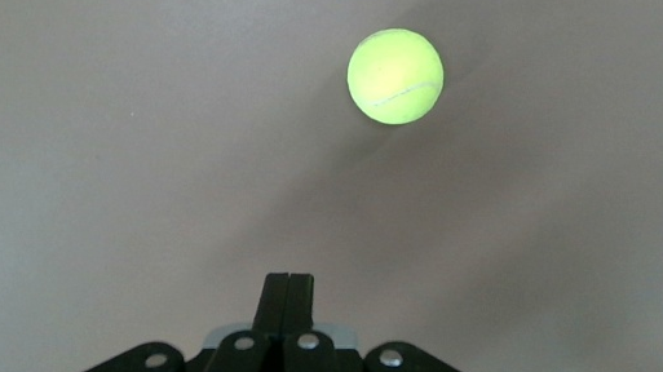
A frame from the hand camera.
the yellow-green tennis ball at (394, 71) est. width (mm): 63
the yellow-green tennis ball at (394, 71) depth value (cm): 32.6
